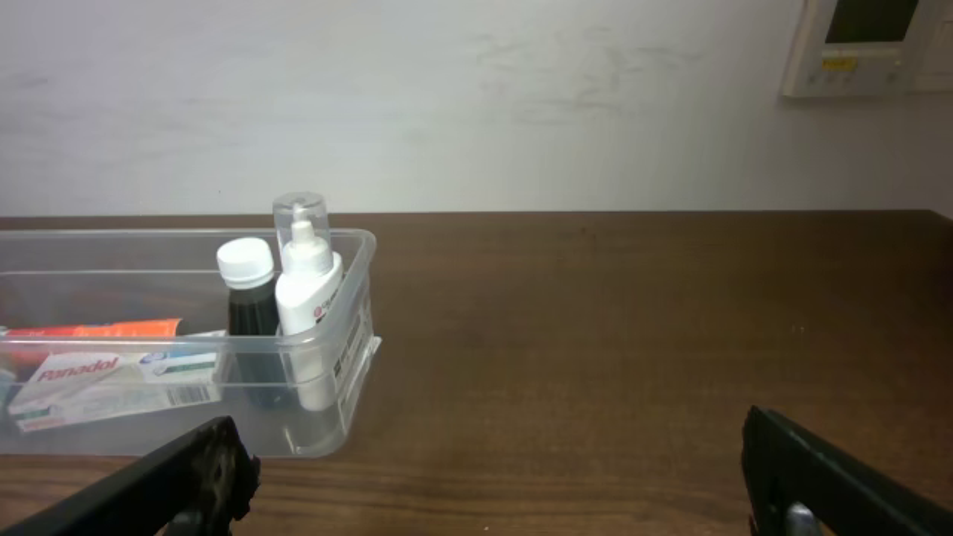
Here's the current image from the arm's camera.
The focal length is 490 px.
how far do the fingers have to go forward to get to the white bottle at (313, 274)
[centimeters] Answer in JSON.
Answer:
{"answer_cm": 19}
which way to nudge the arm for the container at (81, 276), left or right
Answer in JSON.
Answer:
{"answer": "left"}
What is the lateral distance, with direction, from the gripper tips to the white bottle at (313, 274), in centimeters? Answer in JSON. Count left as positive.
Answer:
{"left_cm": 10}
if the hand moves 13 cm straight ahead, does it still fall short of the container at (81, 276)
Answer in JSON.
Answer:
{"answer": true}
